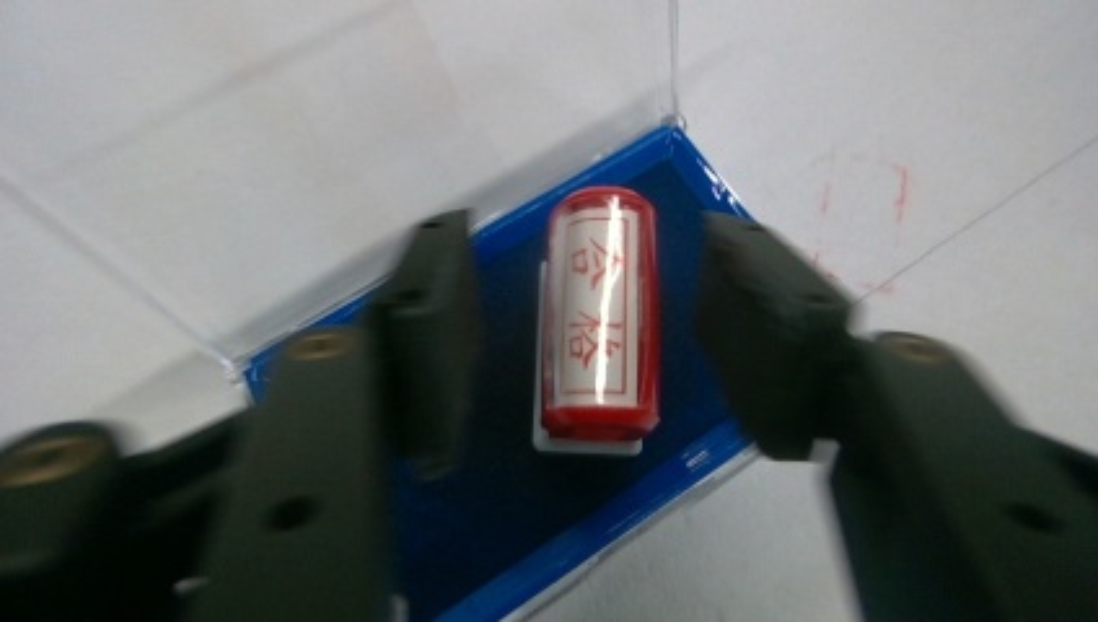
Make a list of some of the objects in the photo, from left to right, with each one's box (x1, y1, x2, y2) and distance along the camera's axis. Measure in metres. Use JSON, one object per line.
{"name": "blue plastic tray", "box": [396, 127, 748, 619], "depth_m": 0.128}
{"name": "red cylindrical can", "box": [541, 187, 660, 441], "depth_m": 0.110}

